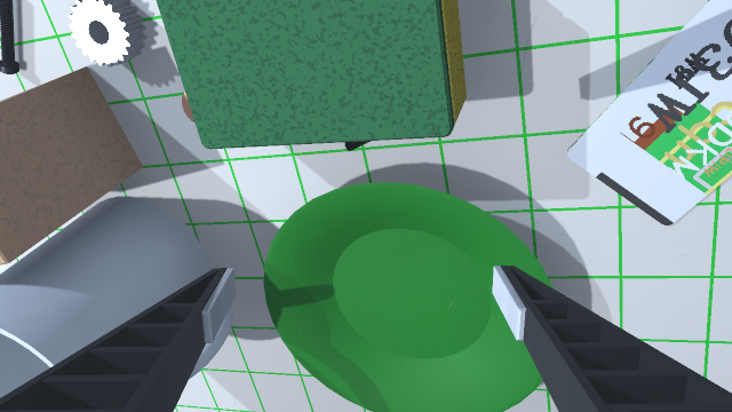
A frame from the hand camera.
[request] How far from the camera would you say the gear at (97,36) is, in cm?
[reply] 27.0 centimetres
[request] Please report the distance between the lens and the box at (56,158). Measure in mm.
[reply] 264 millimetres
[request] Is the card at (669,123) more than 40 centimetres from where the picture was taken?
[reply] no
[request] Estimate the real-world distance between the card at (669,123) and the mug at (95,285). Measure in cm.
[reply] 25.4 centimetres
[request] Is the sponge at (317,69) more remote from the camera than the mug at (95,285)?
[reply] no
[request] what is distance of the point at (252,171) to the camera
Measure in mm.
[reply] 293 millimetres
